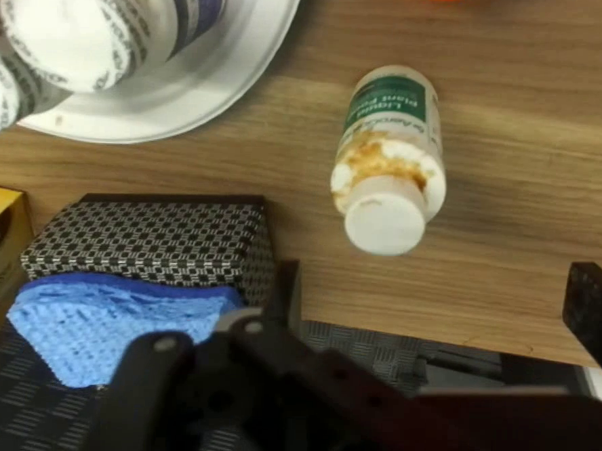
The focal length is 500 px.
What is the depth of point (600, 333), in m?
0.139
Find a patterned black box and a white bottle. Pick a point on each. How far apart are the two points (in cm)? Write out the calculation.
Patterned black box: at (171, 240), depth ~ 24.7 cm
White bottle: at (388, 184), depth ~ 16.2 cm
Gap across the image ~ 10.2 cm
Depth gap = 24.7 - 16.2 = 8.5 cm
Distance = sqrt(gap across the image**2 + depth gap**2) = sqrt(10.2**2 + 8.5**2) = 13.3 cm
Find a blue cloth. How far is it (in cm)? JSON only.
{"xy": [81, 313], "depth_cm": 23.1}
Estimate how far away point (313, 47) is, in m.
0.228
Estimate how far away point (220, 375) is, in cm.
11.1
